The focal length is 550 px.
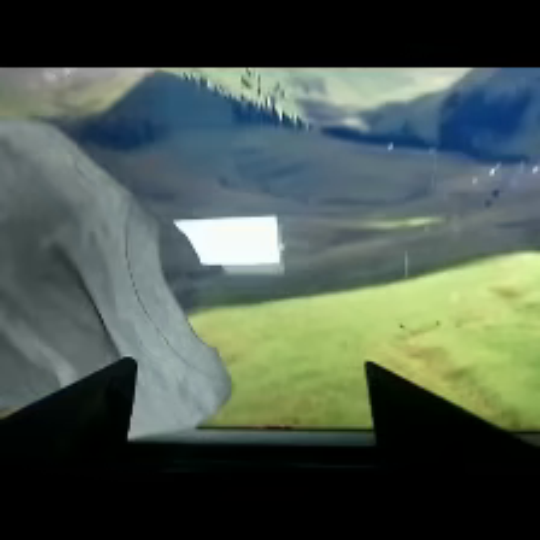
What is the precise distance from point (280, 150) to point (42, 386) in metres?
0.282

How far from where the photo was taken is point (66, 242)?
45.6cm

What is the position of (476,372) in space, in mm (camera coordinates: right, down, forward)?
(173, 52, 397)

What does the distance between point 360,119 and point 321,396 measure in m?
0.207

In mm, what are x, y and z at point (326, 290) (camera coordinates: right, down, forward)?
(68, -7, 411)

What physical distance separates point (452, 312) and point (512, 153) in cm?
11.2

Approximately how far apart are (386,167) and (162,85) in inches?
6.85

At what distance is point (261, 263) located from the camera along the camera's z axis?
0.419m

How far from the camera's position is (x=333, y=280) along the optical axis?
1.338 ft

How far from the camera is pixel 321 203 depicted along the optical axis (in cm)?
39.8

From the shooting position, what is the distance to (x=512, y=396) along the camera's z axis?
395mm

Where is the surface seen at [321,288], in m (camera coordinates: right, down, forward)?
(0.065, -0.009, 0.411)

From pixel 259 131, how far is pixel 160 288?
0.471 ft

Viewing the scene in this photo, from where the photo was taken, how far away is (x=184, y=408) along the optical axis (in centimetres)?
46.5

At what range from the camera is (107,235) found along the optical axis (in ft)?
1.460

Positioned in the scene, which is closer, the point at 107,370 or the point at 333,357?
the point at 107,370

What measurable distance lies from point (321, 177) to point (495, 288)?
0.467 ft

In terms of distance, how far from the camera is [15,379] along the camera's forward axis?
48.0 centimetres

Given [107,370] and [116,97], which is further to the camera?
[116,97]

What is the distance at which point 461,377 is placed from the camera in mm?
401
